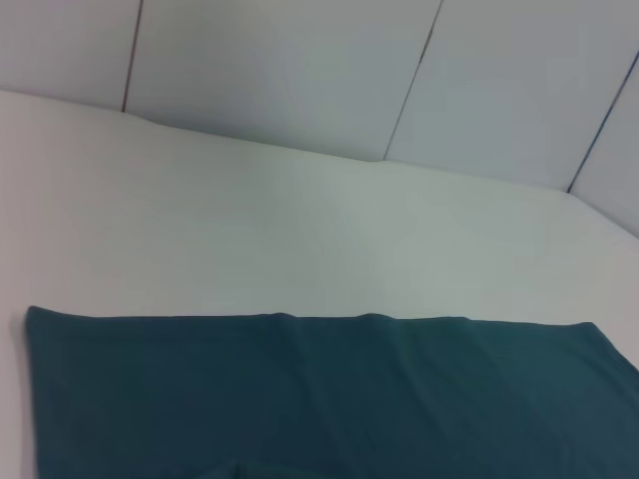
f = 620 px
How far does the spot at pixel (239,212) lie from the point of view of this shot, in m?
approx. 0.65 meters
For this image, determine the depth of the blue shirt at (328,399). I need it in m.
approx. 0.42 meters
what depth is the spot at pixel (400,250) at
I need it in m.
approx. 0.68 meters
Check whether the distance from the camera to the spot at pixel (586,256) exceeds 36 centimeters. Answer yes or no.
yes
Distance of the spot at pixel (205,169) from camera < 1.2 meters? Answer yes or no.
yes
